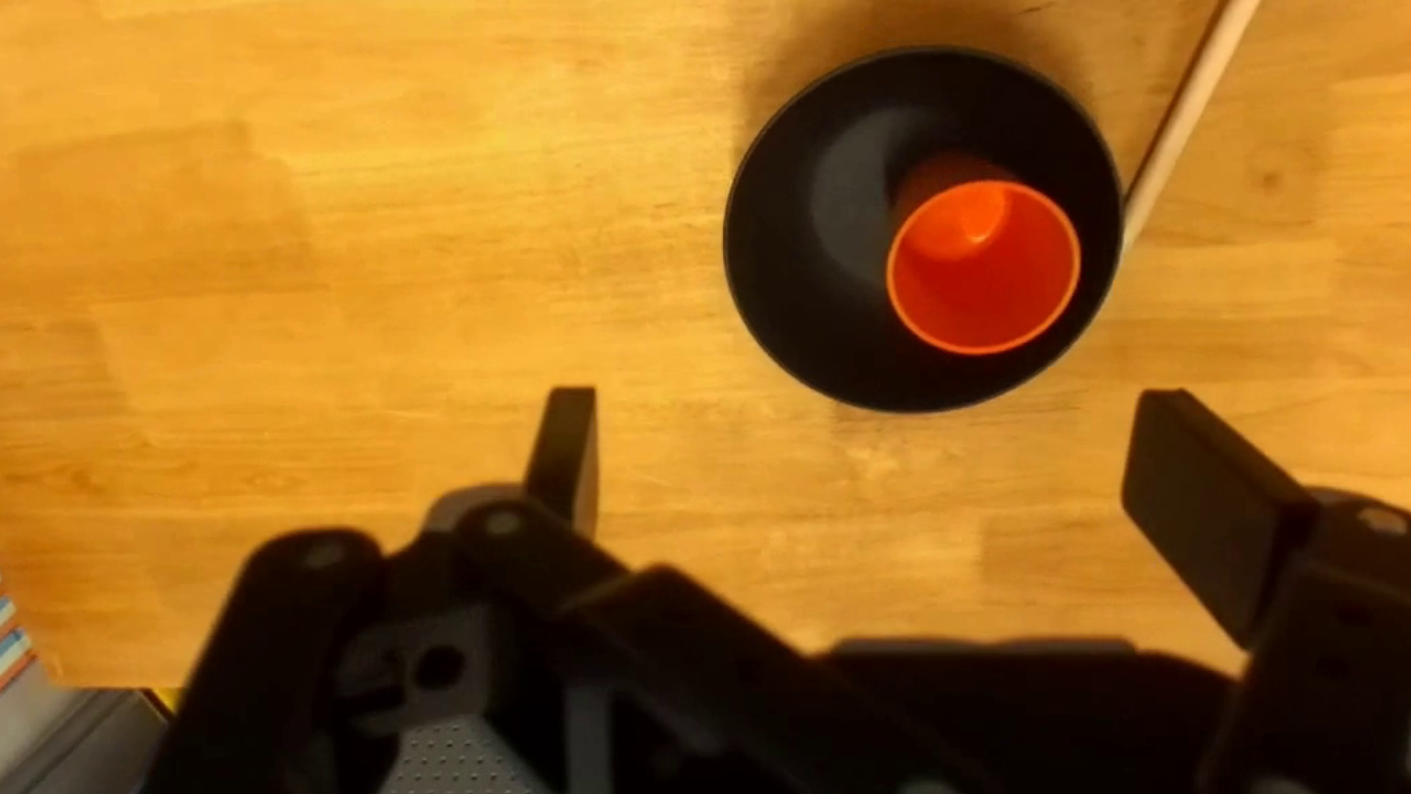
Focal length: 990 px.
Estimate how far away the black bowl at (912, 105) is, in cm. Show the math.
Actual span ≈ 17.1 cm
Edges: (725, 228), (1120, 228)
Span in pixels = 1120 - 725 = 395 px
Depth = focal length * actual span / span in pixels = 990 * 17.1 / 395 = 42.9 cm
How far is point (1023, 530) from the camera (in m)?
0.58
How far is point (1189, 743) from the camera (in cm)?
8.4
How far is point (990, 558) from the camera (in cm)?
58.9
